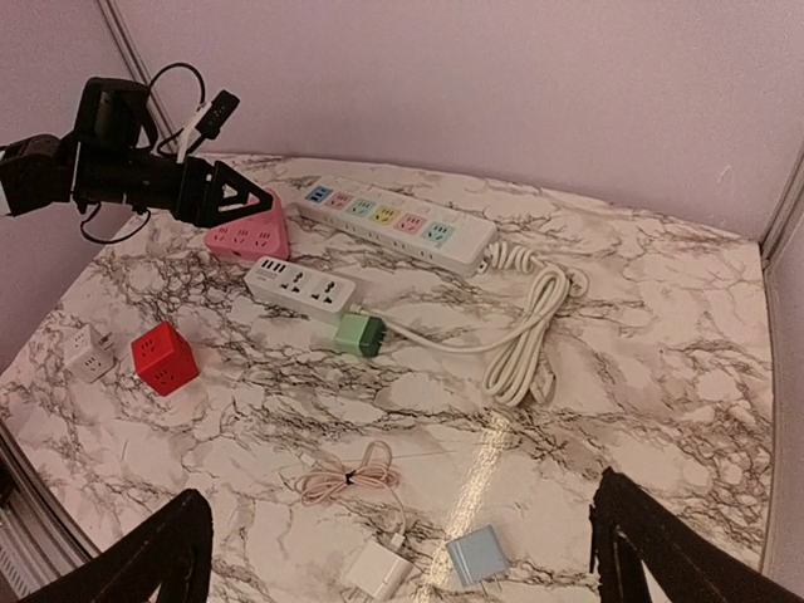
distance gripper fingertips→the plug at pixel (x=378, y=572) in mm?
275 mm

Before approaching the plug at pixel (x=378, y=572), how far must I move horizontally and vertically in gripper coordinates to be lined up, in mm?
left: 11 mm, then down: 249 mm

